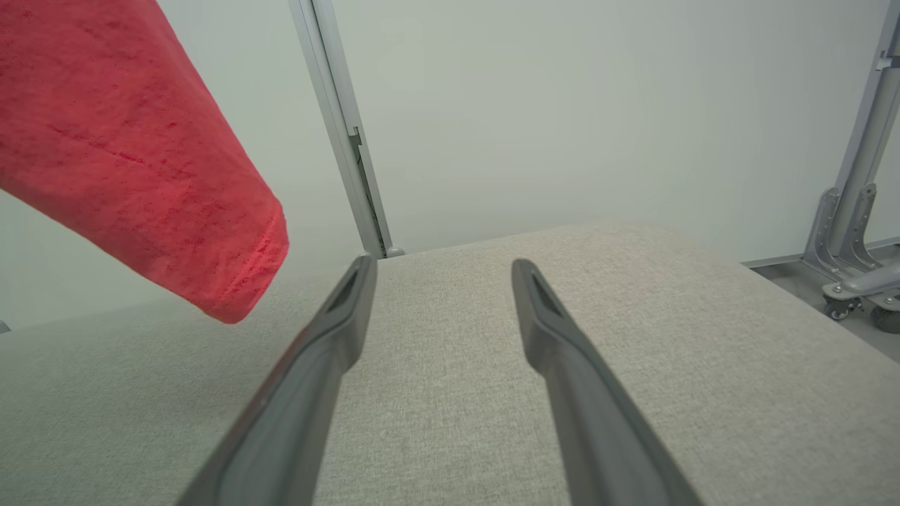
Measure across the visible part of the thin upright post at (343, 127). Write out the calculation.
Real size ≈ 6.6 cm
Edges: (327, 132), (361, 122)
Apparent size = √((361 - 327)² + (132 - 122)²) = 35 px
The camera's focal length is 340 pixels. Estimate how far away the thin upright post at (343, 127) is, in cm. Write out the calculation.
Depth = focal length · real size / apparent size = 340 · 6.6 / 35 = 64.1 cm
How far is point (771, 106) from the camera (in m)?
0.632
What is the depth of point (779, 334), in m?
0.241
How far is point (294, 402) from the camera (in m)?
0.062
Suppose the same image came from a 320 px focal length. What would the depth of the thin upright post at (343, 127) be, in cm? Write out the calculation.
Depth = focal length · real size / apparent size = 320 · 6.6 / 35 = 60.3 cm
